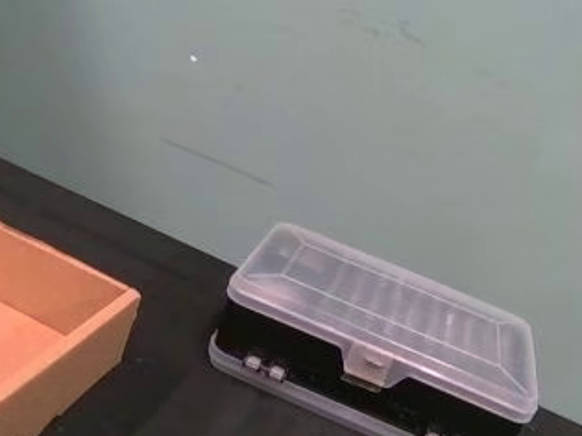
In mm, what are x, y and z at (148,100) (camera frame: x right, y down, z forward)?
(-145, -118, 744)

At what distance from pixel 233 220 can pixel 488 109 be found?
27.6 cm

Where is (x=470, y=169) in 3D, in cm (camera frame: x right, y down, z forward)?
(16.1, -4.3, 66.1)

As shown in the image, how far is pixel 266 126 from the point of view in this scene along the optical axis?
2.340 feet

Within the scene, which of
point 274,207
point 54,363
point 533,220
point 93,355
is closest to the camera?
point 54,363

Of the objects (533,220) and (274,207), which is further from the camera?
(274,207)

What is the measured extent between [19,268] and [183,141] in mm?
413

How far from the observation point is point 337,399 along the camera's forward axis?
350 millimetres

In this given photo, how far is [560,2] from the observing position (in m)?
0.596

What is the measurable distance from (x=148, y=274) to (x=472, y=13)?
1.210 feet

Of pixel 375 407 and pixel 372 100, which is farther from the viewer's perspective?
pixel 372 100

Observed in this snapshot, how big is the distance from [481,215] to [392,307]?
32.8 centimetres

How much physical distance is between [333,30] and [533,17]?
6.69 inches

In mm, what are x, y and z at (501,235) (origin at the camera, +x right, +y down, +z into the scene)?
(192, 17, 670)

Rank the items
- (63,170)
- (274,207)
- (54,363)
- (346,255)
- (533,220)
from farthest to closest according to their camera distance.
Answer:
1. (63,170)
2. (274,207)
3. (533,220)
4. (346,255)
5. (54,363)

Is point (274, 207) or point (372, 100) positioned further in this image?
point (274, 207)

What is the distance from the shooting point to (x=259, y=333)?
1.143 ft

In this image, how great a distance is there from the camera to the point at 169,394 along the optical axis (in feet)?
1.096

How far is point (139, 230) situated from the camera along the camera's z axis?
1.526ft

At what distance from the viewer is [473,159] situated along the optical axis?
65.7cm

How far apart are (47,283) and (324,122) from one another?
1.305 feet

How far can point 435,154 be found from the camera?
0.668 metres

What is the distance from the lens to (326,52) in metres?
0.672
